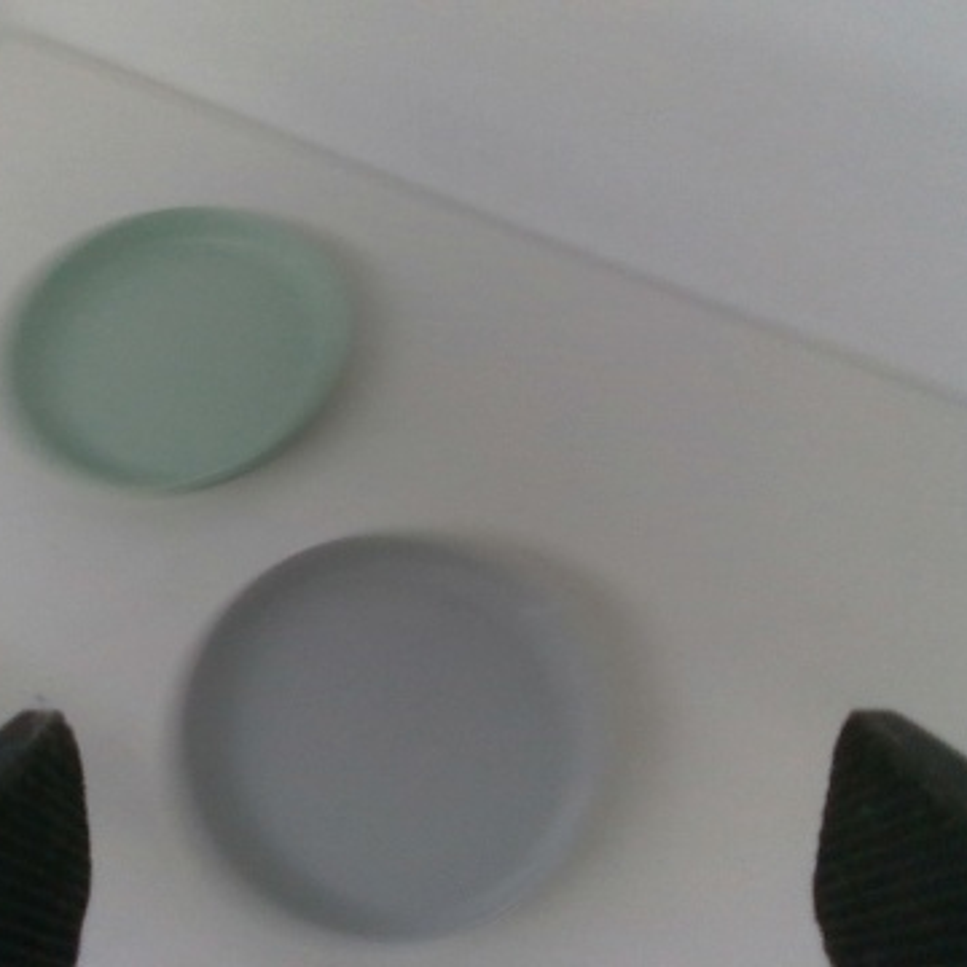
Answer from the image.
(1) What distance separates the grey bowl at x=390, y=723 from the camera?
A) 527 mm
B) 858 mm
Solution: A
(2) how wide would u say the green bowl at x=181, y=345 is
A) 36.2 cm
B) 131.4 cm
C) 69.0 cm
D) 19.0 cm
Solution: D
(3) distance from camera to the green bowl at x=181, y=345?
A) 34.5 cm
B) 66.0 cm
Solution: B
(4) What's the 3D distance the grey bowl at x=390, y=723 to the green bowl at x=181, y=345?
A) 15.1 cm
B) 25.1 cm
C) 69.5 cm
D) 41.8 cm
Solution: B
